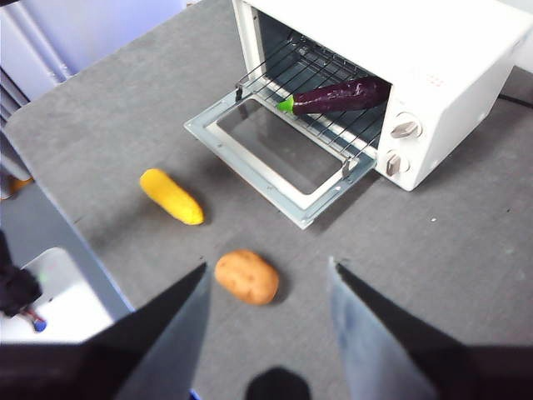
in gripper-cam coordinates, is the potato @ (243, 272) an up move or a down move? -> down
Please report the distance between the lens and the potato @ (243, 272). In centimeters, please. -> approximately 48.9 cm
What side-to-side motion aligns the claw with the potato @ (243, 272)? In centimeters, please. -> left by 3.8 cm
